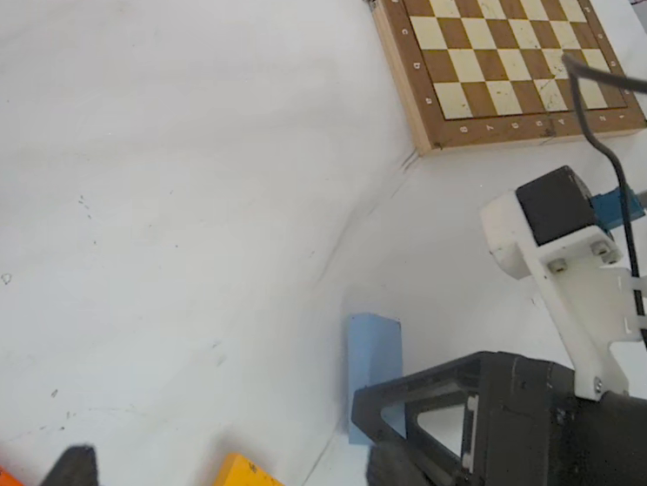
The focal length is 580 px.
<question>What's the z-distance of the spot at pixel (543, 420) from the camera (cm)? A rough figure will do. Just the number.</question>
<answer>23</answer>
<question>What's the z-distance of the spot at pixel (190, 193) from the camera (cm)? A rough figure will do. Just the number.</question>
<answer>31</answer>
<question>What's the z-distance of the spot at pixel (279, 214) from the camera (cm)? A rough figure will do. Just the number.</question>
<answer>34</answer>
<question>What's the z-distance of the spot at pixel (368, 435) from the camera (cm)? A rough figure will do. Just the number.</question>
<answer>29</answer>
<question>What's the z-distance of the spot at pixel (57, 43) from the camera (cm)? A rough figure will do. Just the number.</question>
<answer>29</answer>
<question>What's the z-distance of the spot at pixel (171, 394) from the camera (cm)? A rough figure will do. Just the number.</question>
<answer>28</answer>
